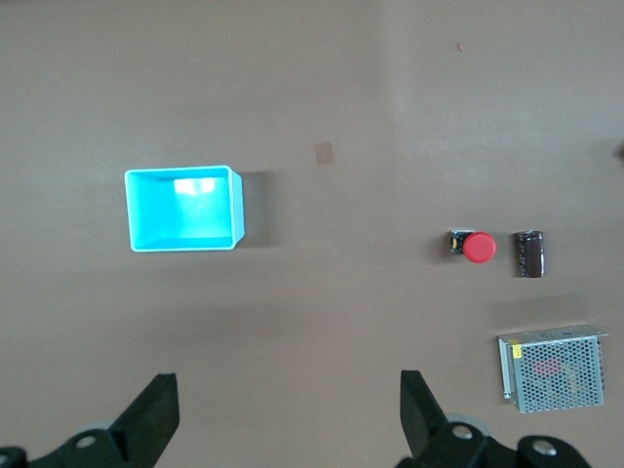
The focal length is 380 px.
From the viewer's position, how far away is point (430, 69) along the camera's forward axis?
0.51 m

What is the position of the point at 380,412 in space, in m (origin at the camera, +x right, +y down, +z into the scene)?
(0.100, 0.266, 0.573)

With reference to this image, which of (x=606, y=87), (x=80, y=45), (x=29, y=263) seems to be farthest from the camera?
(x=29, y=263)

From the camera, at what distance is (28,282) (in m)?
0.60

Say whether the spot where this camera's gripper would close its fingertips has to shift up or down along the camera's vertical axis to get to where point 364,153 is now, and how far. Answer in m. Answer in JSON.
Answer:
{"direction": "up", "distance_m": 0.182}

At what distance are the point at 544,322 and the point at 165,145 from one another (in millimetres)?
607

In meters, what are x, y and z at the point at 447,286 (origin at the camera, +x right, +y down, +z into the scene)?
(0.190, 0.069, 0.543)

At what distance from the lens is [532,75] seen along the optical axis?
0.50 m

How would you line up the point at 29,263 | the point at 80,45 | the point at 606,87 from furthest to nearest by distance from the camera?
the point at 29,263, the point at 80,45, the point at 606,87

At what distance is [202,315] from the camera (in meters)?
0.58

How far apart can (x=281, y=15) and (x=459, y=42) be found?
0.809 feet

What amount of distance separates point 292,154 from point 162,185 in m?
0.20

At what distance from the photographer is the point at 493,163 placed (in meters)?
0.52

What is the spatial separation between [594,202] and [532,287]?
14.1cm

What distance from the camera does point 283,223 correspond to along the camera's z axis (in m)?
0.55

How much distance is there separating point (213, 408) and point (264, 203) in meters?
0.34

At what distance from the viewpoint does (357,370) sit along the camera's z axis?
56.9cm

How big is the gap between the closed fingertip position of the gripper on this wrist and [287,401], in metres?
0.46

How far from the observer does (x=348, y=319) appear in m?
0.56

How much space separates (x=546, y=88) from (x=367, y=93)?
239mm

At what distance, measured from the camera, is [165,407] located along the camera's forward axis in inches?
5.40

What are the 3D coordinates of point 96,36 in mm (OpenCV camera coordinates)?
(-320, -294, 546)

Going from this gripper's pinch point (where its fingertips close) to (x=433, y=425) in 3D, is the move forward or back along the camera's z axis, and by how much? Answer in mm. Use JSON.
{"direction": "back", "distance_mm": 51}

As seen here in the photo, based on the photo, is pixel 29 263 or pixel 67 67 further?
pixel 29 263

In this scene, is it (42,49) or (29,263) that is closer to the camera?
(42,49)

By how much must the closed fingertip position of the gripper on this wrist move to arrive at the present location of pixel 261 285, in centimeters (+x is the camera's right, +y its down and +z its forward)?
(-6.9, 0.8, 40.2)

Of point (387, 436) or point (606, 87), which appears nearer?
point (606, 87)
